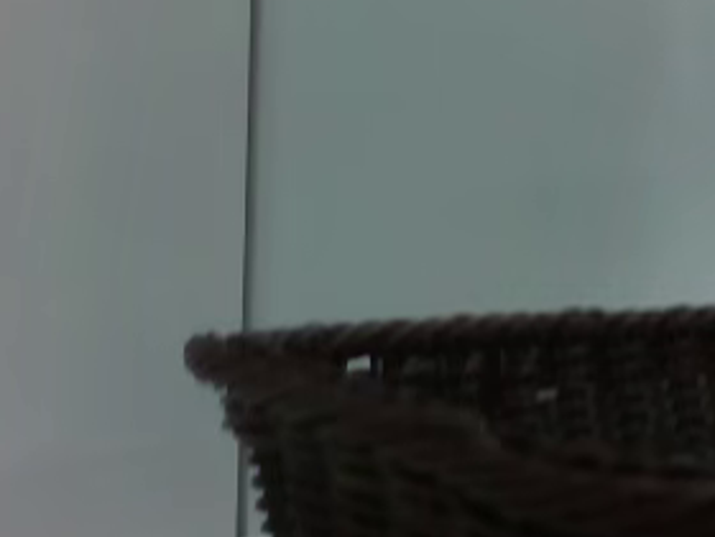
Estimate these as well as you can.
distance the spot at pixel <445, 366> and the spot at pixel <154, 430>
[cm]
Looks like 13.6 centimeters.
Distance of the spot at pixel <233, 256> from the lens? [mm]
Around 597 millimeters.
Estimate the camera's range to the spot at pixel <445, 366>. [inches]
20.2 inches from the camera.
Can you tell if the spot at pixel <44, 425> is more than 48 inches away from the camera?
no
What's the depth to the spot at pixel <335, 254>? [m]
Its depth is about 0.624 meters.
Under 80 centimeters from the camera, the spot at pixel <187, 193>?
yes
